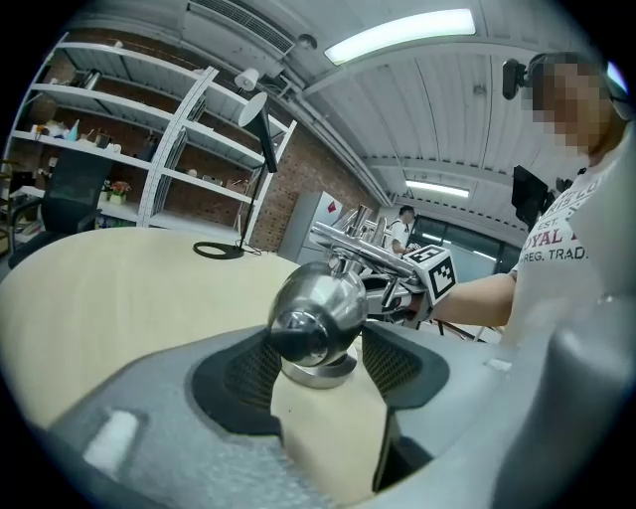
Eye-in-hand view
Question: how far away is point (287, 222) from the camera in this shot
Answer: 236.7 cm

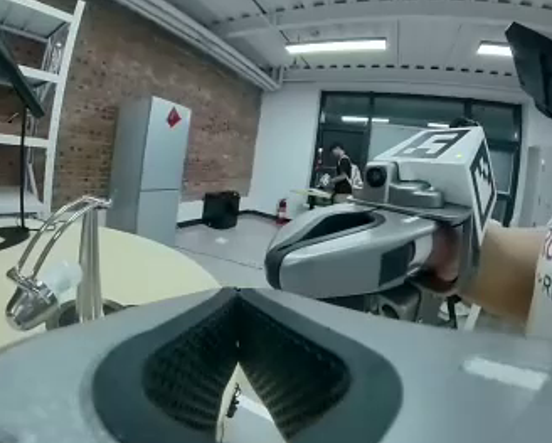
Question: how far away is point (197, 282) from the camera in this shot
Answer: 64.2 cm

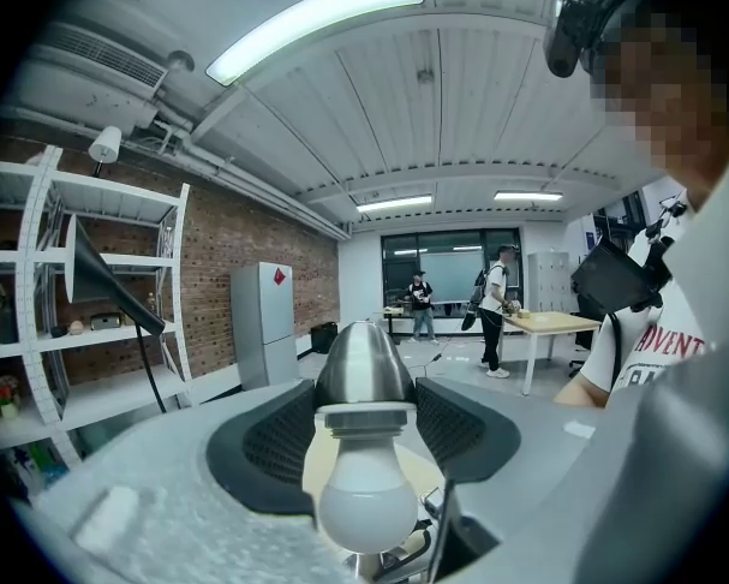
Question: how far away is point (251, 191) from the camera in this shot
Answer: 176.5 cm

